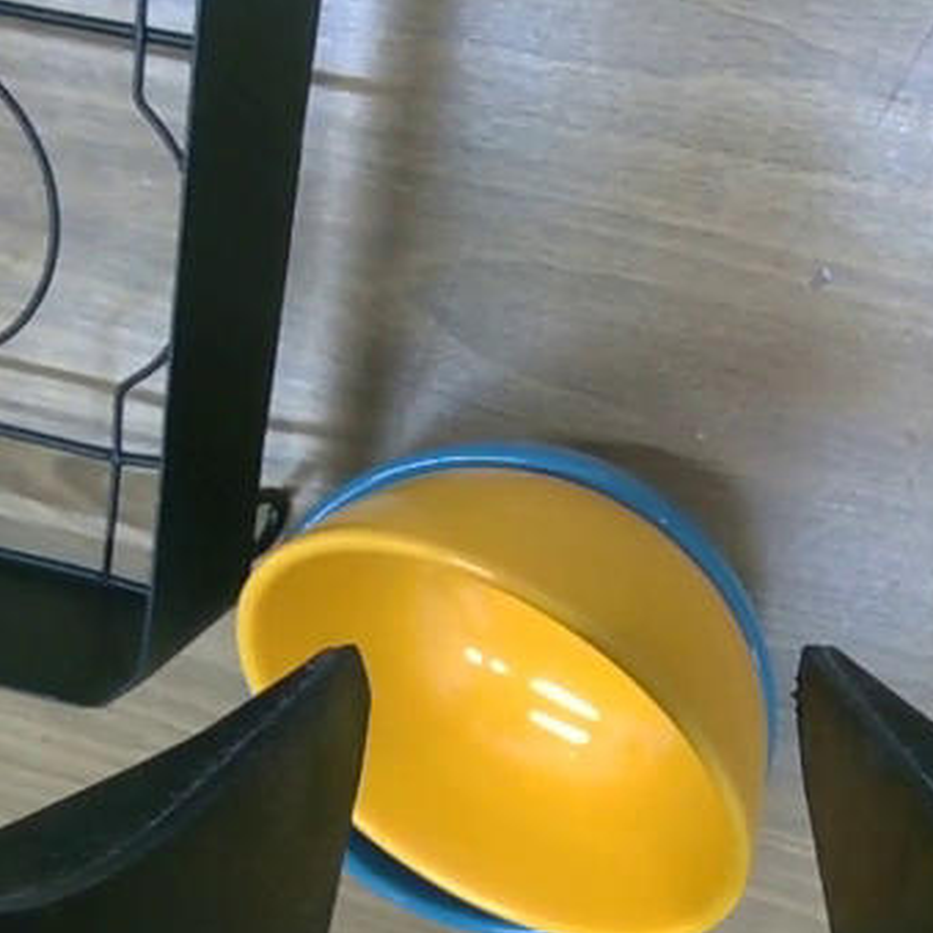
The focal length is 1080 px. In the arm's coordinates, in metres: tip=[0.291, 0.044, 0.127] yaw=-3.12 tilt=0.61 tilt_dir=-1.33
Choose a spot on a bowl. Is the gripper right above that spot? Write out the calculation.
Bowl: at (593, 631)
Spot straight below the gripper: (616, 585)
Error right in the image ≈ -0.002 m
Error up in the image ≈ -0.004 m
Image right, in the arm's axes = (cos(yaw), sin(yaw)) = (cos(-3.12), sin(-3.12)) = (-1.000, -0.022)
Image up, in the arm's axes = (-sin(yaw), cos(yaw)) = (0.022, -1.000)
Move = error right * image right + error up * image up = -0.002 * (-1.000, -0.022) + (-0.004) * (0.022, -1.000) = (0.002, 0.004) m
New position = tip + move = (0.291, 0.044) + (0.002, 0.004) = (0.293, 0.048) m
Length of the move = sqrt(0.002^2 + 0.004^2) = 0.004 m
Lined up (within 0.02 m)? 0.004 < 0.02, so yes
